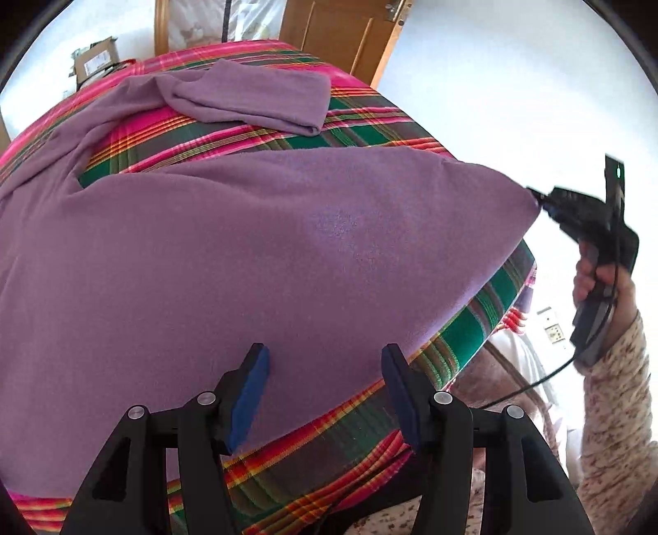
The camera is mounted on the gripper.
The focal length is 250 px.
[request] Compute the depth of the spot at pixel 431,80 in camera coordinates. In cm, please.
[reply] 78.1
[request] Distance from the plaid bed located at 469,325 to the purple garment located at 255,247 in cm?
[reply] 15.6
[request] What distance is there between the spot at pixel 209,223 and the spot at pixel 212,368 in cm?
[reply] 8.7
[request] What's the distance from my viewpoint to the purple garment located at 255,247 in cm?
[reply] 14.4
